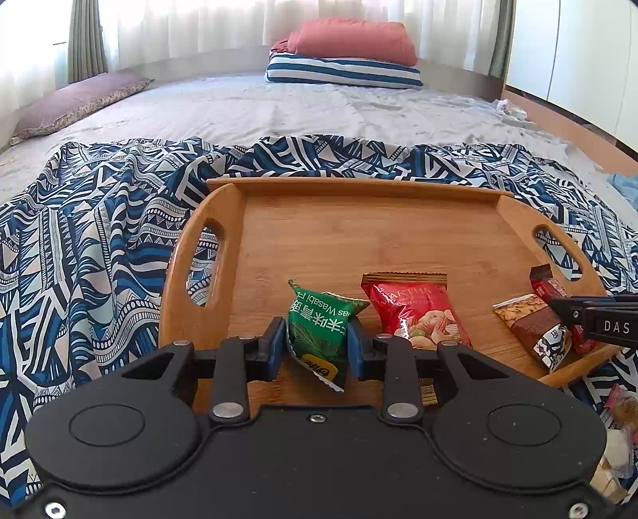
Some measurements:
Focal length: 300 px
Prompt: What distance separates the wooden tray at (319,187) from the camera? I need it in centimetres.
Response: 29.7 centimetres

Prompt: The red nut bag at (414,311) — depth? I need it in centimetres.
Response: 14.9 centimetres

Prompt: Depth to the green wasabi pea packet at (319,333), please. I need it in centimetres.
Response: 13.7 centimetres

Prompt: Which would the camera see as farther away: the spot at (231,35) or the spot at (217,287)?
Response: the spot at (231,35)

Prompt: Give me the range from the camera to the spot at (153,50). I need it in centimetres.
Response: 108.7 centimetres

